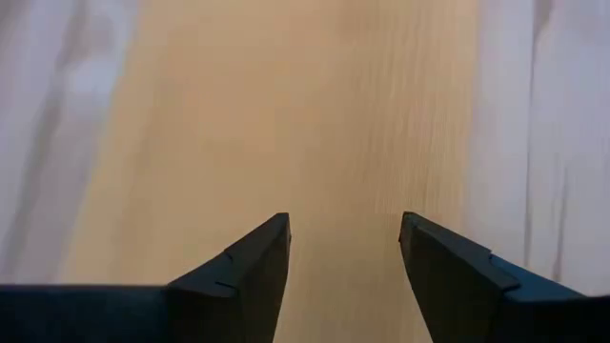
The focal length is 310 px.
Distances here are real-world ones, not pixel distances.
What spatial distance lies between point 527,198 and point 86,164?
235 mm

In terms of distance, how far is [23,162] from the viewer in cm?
20.1

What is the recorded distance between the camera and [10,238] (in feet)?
0.633

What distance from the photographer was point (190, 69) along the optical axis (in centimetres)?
18.0

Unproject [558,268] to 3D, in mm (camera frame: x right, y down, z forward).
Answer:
(97, 36, 118)

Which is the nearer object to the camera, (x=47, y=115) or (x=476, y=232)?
(x=476, y=232)

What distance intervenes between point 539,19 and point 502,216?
0.090m

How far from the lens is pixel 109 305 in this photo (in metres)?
0.036

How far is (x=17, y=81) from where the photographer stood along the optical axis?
0.215 meters

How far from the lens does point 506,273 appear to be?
63 millimetres

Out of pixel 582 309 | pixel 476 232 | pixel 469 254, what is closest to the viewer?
pixel 582 309

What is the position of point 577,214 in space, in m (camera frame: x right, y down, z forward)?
(0.105, 0.015, 0.119)

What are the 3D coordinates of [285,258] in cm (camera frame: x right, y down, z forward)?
(-0.7, 2.5, 9.4)

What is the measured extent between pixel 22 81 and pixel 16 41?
0.111ft

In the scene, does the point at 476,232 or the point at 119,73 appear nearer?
the point at 476,232

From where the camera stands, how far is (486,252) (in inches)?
2.91

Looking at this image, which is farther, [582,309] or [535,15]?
[535,15]

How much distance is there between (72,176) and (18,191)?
0.044 meters

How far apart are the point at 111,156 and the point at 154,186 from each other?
38 mm

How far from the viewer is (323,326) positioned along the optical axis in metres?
0.137

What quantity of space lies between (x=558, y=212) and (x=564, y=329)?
3.97 inches

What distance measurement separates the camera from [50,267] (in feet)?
0.596

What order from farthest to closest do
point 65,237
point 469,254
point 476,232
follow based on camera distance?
point 65,237 → point 476,232 → point 469,254
